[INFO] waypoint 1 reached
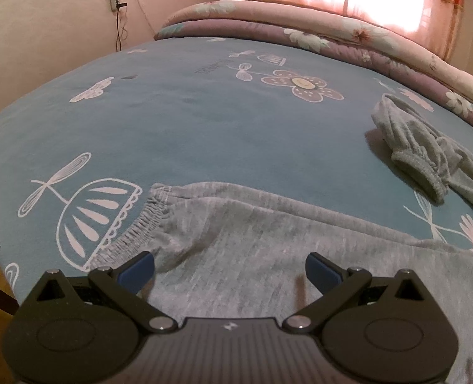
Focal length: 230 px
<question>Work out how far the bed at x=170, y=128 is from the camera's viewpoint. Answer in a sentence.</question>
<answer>It's 28.7 cm away.</answer>
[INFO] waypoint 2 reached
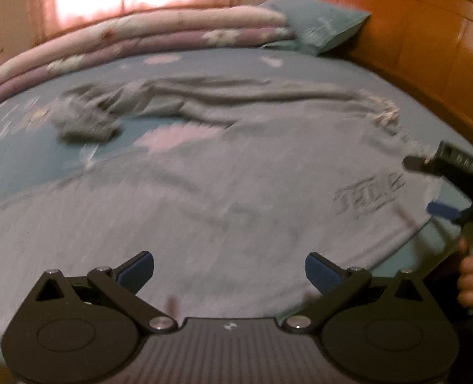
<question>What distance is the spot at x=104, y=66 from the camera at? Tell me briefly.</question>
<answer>Estimated at 72.4 cm.</answer>
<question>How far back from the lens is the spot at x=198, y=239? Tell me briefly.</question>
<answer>About 20.5 cm from the camera.</answer>
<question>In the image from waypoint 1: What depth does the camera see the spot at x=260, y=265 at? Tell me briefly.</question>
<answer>Maybe 16.2 cm.</answer>
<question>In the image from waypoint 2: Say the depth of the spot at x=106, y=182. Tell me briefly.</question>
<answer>Roughly 24.4 cm.</answer>
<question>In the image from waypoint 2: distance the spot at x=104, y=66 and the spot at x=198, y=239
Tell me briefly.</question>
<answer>Somewhere around 89.7 cm.</answer>
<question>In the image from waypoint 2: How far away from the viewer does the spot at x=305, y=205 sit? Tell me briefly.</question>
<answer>Estimated at 23.9 cm.</answer>
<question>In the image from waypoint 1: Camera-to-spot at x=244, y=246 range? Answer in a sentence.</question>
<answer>It's roughly 17.0 cm from the lens.</answer>
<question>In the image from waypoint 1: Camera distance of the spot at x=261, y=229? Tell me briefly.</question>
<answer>17.9 cm or so.</answer>
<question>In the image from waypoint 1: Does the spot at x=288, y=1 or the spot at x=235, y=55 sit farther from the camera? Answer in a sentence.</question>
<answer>It's the spot at x=288, y=1.</answer>
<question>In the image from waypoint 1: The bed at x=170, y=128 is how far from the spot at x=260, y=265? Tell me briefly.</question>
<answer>Close to 21.1 cm.</answer>
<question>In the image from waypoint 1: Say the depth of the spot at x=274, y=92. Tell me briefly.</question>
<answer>Estimated at 39.3 cm.</answer>
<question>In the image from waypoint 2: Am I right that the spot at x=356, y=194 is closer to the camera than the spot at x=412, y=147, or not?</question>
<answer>Yes.</answer>
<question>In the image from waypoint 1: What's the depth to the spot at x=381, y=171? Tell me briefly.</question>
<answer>25.2 cm.</answer>
